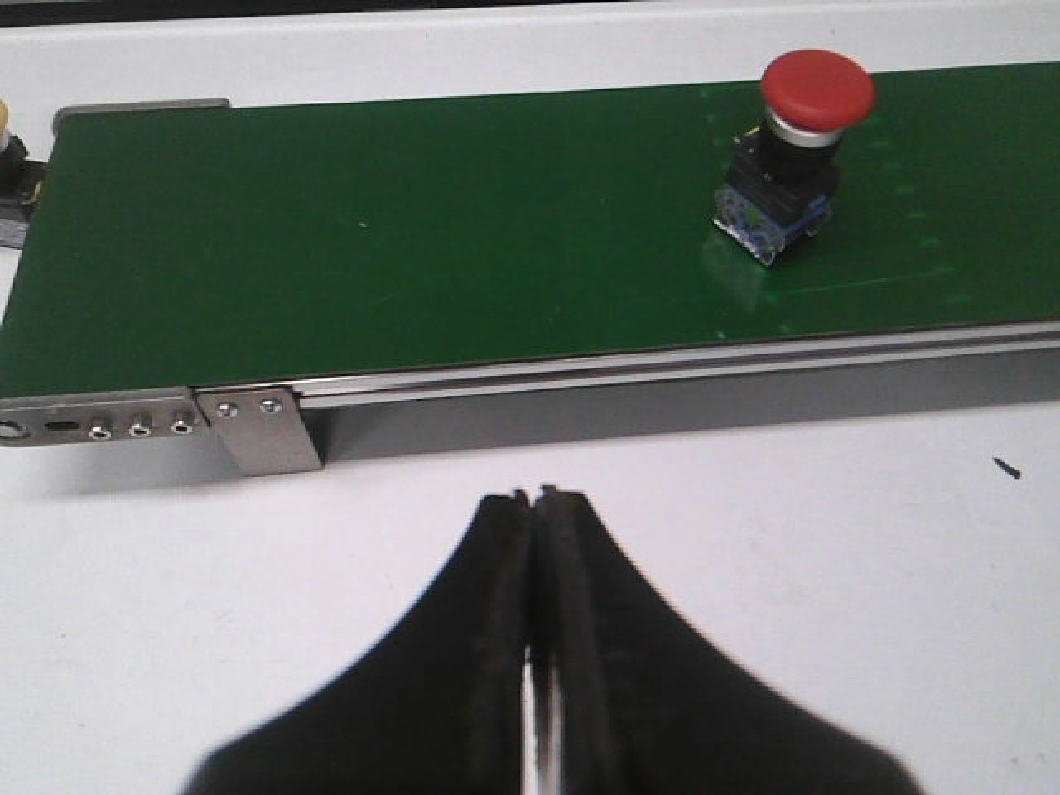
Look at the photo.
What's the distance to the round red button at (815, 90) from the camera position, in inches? 11.0
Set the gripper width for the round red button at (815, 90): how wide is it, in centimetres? 3.7
